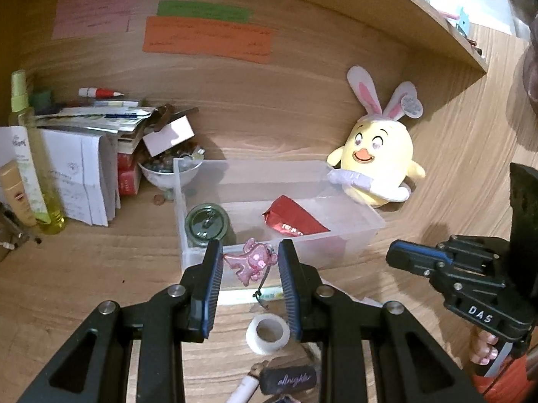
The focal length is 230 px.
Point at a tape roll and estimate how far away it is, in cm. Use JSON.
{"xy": [267, 334], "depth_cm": 19.7}
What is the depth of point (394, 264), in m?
0.16
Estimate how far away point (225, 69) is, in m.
0.35
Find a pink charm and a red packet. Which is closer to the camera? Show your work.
Pink charm: at (248, 265), depth ≈ 12.3 cm
Red packet: at (284, 215), depth ≈ 33.0 cm
Depths: 12.3 < 33.0
Closer: pink charm
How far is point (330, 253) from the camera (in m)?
0.27
